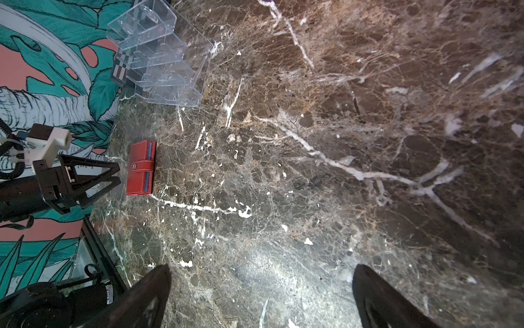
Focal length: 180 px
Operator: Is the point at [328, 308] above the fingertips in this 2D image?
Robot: no
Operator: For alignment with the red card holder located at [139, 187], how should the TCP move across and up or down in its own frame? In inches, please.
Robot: left by 9.6 / down by 4.3
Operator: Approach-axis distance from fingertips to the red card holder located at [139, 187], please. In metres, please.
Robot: 0.250
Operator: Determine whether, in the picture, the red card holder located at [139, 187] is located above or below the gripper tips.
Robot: above
